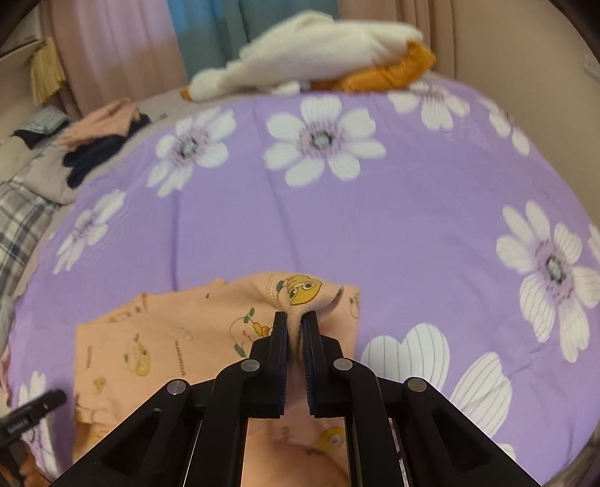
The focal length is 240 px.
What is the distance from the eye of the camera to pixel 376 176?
0.351m

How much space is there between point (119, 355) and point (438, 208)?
44.5 cm

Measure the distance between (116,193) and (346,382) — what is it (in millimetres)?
644

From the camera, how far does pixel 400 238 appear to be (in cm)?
26.9

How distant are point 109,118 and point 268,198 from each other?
2.040 feet

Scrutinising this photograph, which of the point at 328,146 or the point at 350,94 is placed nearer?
the point at 328,146

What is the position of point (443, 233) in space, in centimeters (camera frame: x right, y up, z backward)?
(17.8, 1.5, -26.3)

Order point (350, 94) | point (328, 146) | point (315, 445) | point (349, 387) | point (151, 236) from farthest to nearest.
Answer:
point (350, 94), point (328, 146), point (151, 236), point (315, 445), point (349, 387)

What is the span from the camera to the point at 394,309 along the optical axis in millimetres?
213

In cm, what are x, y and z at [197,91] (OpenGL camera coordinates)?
(-34.7, 53.2, -65.7)

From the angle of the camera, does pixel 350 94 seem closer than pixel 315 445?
No

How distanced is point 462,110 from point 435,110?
0.083 metres

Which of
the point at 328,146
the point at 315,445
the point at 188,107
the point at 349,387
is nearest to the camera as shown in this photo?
the point at 349,387

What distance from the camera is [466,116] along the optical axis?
414 millimetres

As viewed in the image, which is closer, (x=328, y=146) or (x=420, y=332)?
(x=420, y=332)

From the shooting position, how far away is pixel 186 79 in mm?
976

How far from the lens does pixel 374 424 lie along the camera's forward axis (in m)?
0.049

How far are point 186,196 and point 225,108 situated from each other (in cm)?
25.3

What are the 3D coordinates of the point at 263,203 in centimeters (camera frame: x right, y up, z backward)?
(-5.2, 5.8, -34.2)

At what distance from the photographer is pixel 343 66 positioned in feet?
1.446

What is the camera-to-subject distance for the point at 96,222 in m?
0.411

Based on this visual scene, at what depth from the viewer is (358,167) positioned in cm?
37.3
